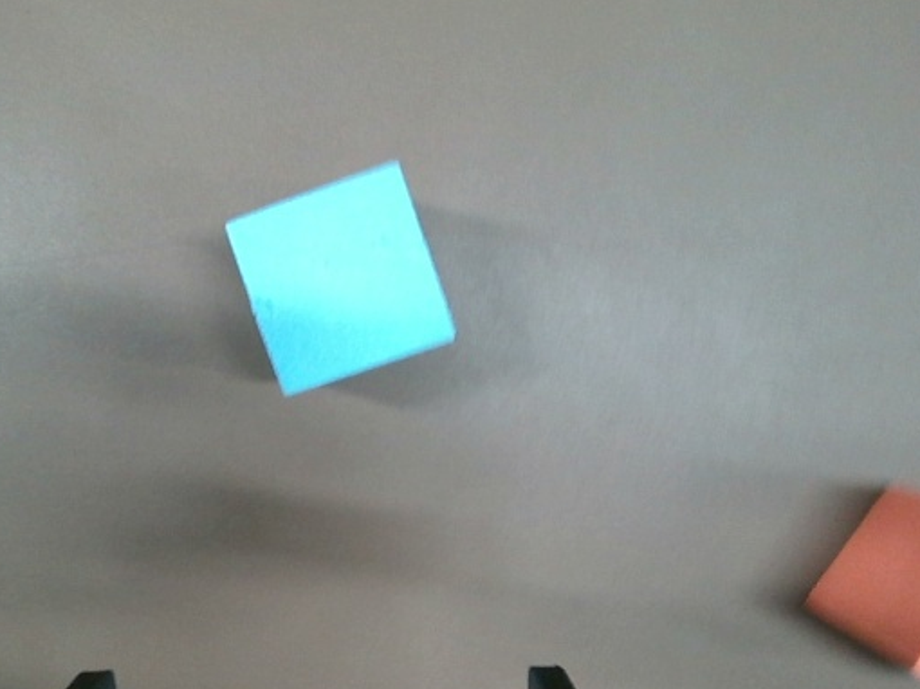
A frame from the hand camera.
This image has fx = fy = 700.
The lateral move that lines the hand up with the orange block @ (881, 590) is 20 cm to the right.
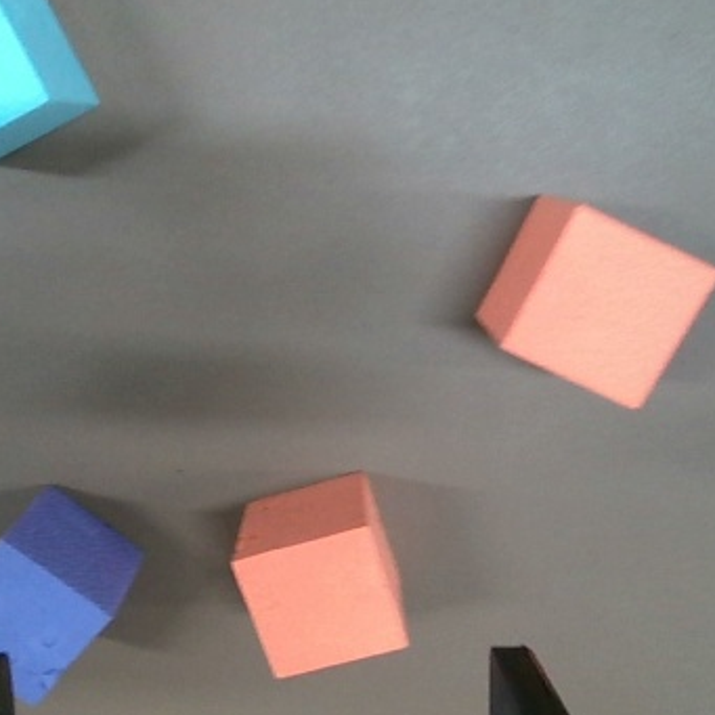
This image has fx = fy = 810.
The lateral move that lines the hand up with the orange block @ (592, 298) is 12 cm to the right.
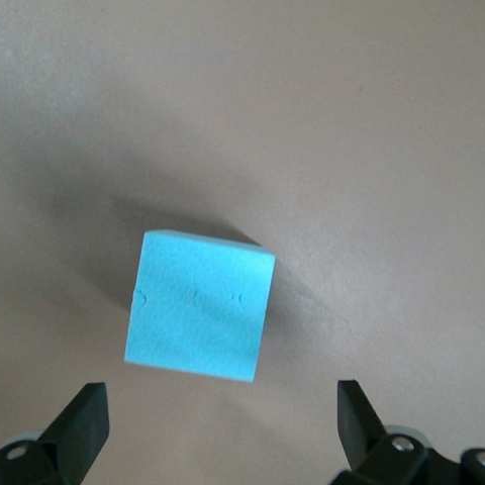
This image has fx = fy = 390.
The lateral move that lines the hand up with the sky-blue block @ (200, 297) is 1 cm to the left.
